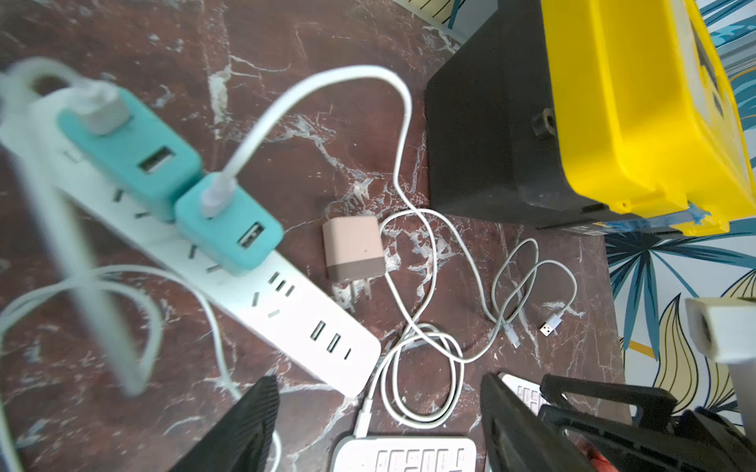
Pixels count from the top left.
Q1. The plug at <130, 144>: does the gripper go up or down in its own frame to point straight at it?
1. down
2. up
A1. 2.

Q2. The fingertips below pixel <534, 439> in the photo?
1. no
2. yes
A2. 1.

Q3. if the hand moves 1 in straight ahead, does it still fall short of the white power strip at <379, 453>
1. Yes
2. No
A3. 1.

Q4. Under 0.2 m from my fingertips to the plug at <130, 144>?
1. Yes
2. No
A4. 1.

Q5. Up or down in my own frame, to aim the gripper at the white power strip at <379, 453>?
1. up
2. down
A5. 2.

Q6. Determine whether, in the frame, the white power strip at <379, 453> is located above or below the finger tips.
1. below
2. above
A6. 1.

